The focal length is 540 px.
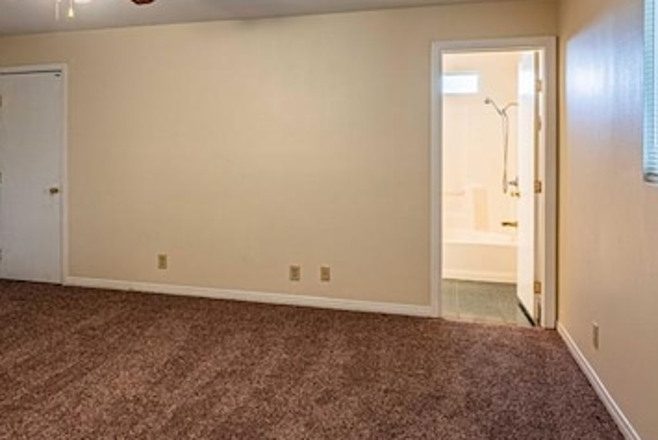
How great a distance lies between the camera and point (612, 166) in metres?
2.78

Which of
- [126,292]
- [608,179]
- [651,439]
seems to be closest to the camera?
[651,439]

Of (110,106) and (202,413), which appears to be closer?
(202,413)

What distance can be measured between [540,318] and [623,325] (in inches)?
61.5

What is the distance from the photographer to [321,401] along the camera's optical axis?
9.43 ft

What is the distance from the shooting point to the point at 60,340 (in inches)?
138

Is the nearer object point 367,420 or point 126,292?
point 367,420

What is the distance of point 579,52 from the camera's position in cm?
335

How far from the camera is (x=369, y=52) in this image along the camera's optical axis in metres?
4.17

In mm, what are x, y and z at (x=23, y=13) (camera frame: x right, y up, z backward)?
(-2441, 1633, -3857)

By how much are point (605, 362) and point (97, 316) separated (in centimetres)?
329

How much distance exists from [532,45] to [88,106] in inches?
147

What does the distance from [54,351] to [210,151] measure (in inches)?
78.0

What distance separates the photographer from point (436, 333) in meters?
3.97

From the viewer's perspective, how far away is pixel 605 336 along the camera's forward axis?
299cm

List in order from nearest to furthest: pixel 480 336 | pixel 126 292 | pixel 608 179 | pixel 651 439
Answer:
pixel 651 439 < pixel 608 179 < pixel 480 336 < pixel 126 292

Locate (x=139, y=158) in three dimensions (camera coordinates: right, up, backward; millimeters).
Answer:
(-1708, 550, -4626)

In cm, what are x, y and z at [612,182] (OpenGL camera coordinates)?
(134, 20, -279)

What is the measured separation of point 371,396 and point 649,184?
1.62 metres

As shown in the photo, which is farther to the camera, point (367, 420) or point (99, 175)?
point (99, 175)

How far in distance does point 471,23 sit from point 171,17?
2365 millimetres

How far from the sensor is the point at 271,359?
338 centimetres

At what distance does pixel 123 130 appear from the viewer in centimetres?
462
